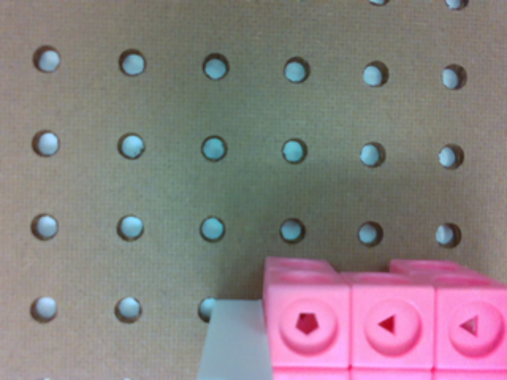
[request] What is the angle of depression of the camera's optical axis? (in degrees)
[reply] 86 deg
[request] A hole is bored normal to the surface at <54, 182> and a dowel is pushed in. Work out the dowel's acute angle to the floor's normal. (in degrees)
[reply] 0 deg
